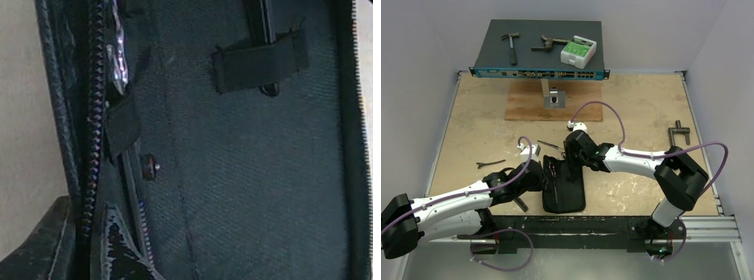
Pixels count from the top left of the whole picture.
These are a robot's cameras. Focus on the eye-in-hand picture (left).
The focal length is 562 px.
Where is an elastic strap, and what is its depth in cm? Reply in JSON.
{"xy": [261, 64], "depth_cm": 22.0}
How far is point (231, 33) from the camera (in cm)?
21.7
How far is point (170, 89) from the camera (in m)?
0.21
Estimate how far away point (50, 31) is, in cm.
11.3
